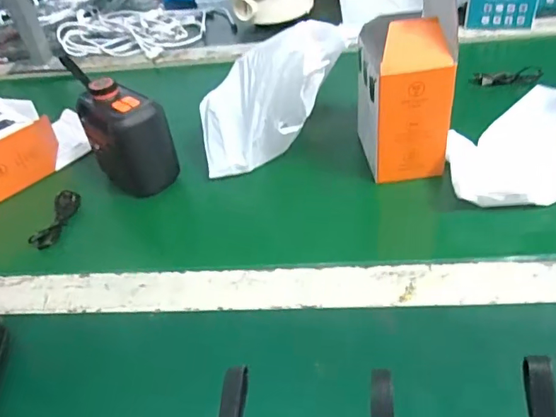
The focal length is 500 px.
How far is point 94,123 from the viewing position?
1.566ft

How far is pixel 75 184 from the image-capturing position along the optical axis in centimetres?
52.1

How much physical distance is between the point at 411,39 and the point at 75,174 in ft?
1.182

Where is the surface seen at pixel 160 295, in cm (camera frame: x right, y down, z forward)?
(-9.1, 6.7, 38.3)

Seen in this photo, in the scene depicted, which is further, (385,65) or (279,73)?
(279,73)

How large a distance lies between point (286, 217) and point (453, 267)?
0.742 feet

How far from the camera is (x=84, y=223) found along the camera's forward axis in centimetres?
52.7

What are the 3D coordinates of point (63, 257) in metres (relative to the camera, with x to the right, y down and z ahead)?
(-0.225, 0.051, 0.519)

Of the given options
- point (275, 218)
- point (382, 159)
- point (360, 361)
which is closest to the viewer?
point (360, 361)

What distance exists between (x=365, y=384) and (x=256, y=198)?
0.282 metres

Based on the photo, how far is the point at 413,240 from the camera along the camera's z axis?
0.493 metres

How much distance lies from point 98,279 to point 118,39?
0.501 metres

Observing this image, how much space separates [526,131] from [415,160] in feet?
0.370

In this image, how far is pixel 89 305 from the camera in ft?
1.257

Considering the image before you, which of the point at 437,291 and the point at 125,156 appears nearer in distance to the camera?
the point at 437,291

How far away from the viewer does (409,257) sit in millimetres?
500

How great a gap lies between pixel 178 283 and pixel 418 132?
0.783 feet

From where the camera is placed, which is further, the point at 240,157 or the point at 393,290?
the point at 240,157

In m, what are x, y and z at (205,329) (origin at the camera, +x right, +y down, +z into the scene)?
(-0.051, 0.086, 0.353)

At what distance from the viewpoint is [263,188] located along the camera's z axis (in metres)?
0.552

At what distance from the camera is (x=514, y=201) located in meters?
0.405

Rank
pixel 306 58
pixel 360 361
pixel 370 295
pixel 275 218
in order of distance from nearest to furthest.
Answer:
pixel 360 361
pixel 370 295
pixel 306 58
pixel 275 218

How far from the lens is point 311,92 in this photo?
1.474 ft
